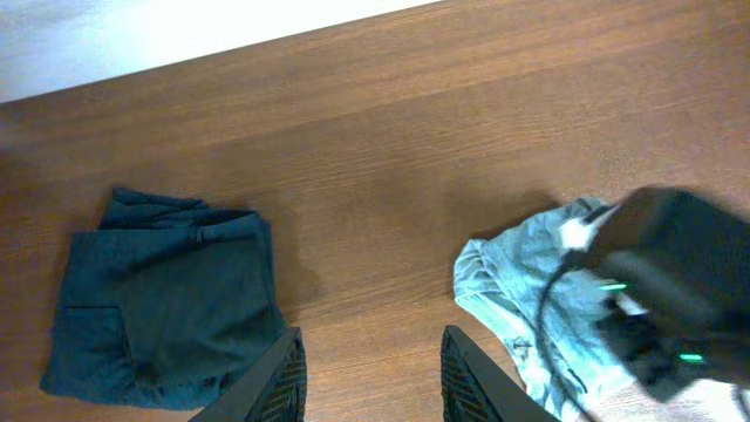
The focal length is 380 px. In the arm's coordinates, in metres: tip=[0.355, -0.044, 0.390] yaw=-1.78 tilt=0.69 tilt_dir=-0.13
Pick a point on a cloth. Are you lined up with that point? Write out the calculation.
Cloth: pixel (168, 318)
Spot straight below the gripper: (395, 308)
Offset right in the image ≈ -0.254 m
Offset up in the image ≈ -0.011 m
Image right, in the arm's axes = (cos(yaw), sin(yaw)) = (cos(-1.78), sin(-1.78)) = (-0.208, -0.978)
Image up, in the arm's axes = (-sin(yaw), cos(yaw)) = (0.978, -0.208)
Move = offset right * image right + offset up * image up = -0.254 * (-0.208, -0.978) + (-0.011) * (0.978, -0.208) = (0.042, 0.251) m
Target = tip + move = (0.355, -0.044) + (0.042, 0.251) = (0.397, 0.207) m
Length of the move = sqrt(0.042^2 + 0.251^2) = 0.254 m
Lined up (within 0.02 m)? 0.254 >= 0.02, so no
